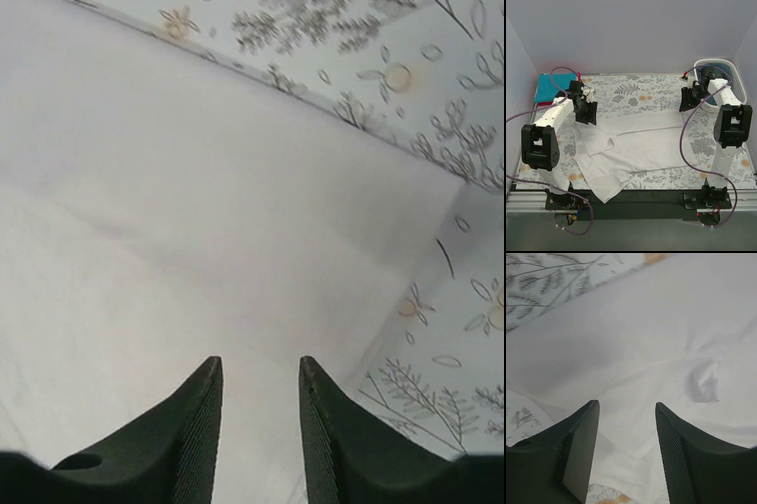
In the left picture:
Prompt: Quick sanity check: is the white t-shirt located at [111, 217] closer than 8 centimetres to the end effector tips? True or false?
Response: False

